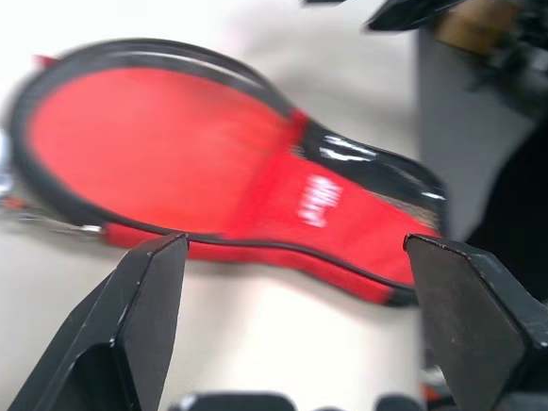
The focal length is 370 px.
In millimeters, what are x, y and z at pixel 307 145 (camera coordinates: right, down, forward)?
(22, -39, 245)

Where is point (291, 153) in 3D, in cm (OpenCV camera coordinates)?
(1.1, -3.3, 23.5)

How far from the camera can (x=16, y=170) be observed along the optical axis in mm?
179

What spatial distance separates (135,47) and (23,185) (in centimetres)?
13.3

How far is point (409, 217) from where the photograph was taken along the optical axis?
0.726 ft

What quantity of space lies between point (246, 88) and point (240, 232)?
5.06 inches

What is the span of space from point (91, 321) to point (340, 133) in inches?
10.00

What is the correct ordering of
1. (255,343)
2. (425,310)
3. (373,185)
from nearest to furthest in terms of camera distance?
(425,310) < (255,343) < (373,185)

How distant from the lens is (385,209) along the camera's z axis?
0.708 ft

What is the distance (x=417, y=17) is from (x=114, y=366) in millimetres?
215

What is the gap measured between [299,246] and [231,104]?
122 mm

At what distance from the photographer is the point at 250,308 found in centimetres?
17.6

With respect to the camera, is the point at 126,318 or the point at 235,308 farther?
the point at 235,308

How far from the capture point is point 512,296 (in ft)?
0.219

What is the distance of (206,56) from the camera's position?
0.893 feet

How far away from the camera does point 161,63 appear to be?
26.2 cm

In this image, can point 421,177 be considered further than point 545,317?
Yes

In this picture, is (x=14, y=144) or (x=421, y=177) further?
(x=421, y=177)

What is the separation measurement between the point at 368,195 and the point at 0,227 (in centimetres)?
18.8

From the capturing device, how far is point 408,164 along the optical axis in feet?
0.838

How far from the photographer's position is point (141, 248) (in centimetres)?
8.4

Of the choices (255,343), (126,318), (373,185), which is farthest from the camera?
(373,185)

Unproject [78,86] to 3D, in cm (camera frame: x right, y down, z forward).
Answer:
(-12.0, -7.4, 22.7)
